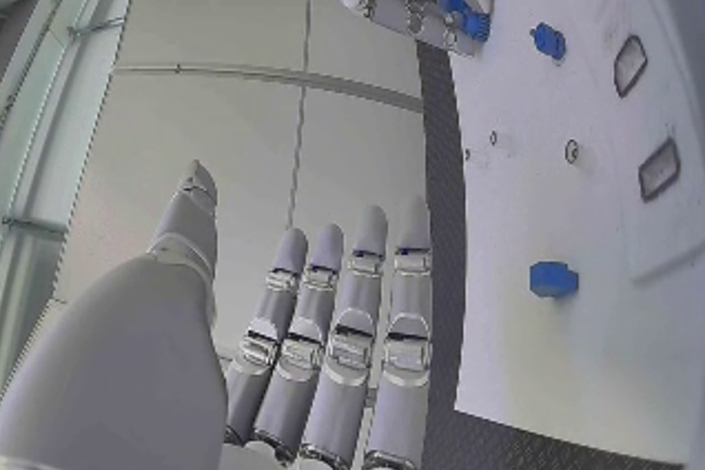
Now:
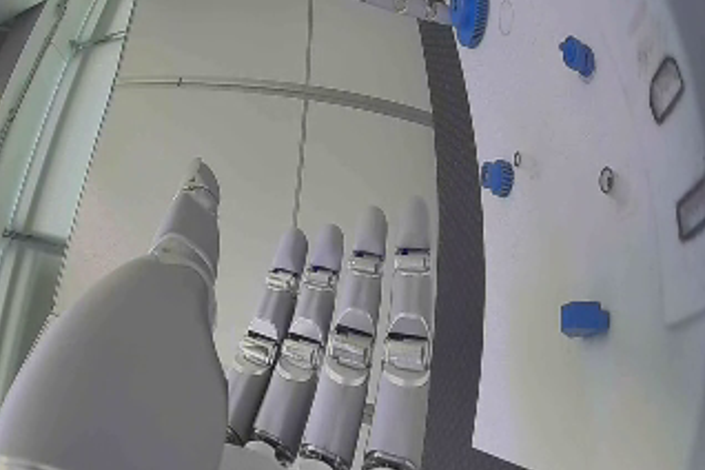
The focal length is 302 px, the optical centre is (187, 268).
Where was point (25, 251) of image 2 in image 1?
[24, 237]
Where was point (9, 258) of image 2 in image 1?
[9, 244]
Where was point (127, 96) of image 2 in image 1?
[125, 83]
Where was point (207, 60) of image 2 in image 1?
[205, 47]
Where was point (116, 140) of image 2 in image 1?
[115, 126]
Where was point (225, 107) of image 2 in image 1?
[223, 93]
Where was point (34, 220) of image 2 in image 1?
[33, 206]
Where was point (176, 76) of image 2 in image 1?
[174, 62]
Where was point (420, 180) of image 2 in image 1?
[415, 167]
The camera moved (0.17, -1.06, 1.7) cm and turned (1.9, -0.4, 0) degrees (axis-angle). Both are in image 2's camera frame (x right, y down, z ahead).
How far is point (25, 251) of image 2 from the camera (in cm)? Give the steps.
Same point in image 1: (24, 237)
Lens distortion: too large to triangulate
Estimated depth: about 167.3 cm
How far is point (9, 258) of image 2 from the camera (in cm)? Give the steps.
Same point in image 1: (9, 244)
Lens distortion: too large to triangulate
Estimated depth: about 171.4 cm
